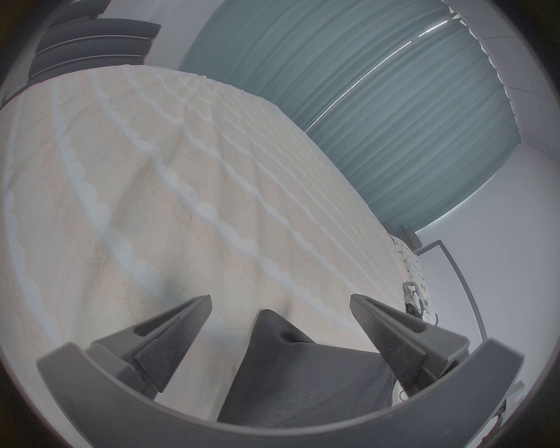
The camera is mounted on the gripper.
<question>Not the pixel distance, the real one: how far is the spot at pixel [273, 271] from the spot at pixel [258, 165], in millimetres? Return JSON.</question>
<answer>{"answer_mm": 181}</answer>
<question>Give me the range from the camera to the spot at pixel [273, 187]. I need it in millimetres. Return JSON.</question>
<answer>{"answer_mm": 245}</answer>
<question>How far from the spot at pixel [225, 279] is the spot at pixel [238, 309], in millimetres? Return JSON.</question>
<answer>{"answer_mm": 26}</answer>
<question>Taking depth into account, what's the distance between the spot at pixel [207, 174] and the spot at pixel [222, 190], in millimetres? Return JSON.</question>
<answer>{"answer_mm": 26}</answer>
